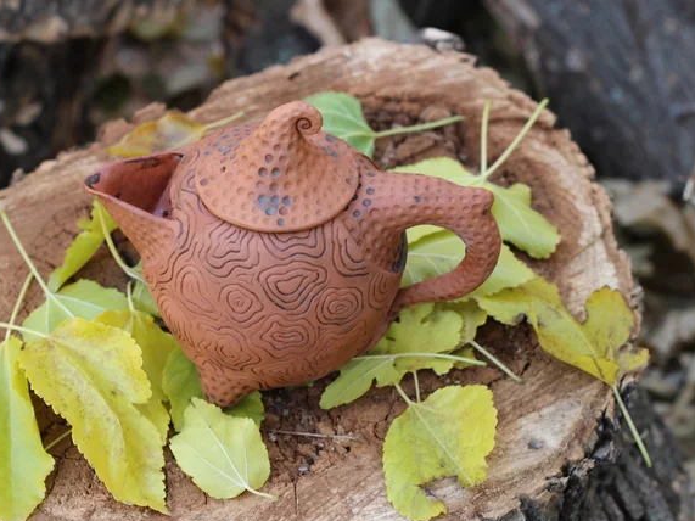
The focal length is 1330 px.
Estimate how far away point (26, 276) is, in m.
0.67
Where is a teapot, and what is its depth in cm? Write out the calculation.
Position in the image: (282, 248)
Opposite edges: (122, 230), (498, 252)
Apparent size = √((498 - 122)² + (252 - 230)²) = 377 px
Real size ≈ 16.1 cm
Depth = focal length · real size / apparent size = 1330 · 16.1 / 377 = 56.8 cm
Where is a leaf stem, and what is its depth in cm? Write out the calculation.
Position in the image: (427, 356)
Opposite edges: (354, 357), (485, 362)
Apparent size = √((485 - 354)² + (362 - 357)²) = 131 px
Real size ≈ 6.1 cm
Depth = focal length · real size / apparent size = 1330 · 6.1 / 131 = 61.9 cm
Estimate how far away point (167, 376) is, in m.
0.63
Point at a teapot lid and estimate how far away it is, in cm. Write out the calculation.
Position in the image: (278, 172)
Opposite edges: (196, 179), (357, 166)
Apparent size = √((357 - 196)² + (179 - 166)²) = 162 px
Real size ≈ 6.8 cm
Depth = focal length · real size / apparent size = 1330 · 6.8 / 162 = 55.8 cm
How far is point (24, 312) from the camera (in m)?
0.65
